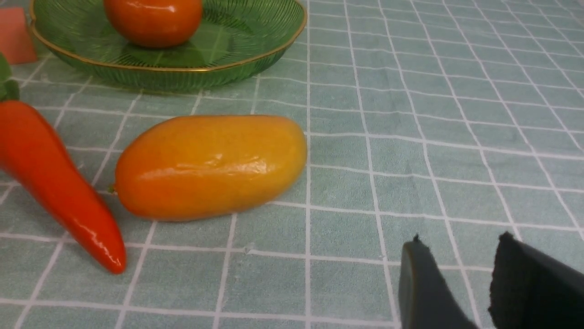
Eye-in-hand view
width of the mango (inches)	2.5
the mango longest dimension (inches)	4.4
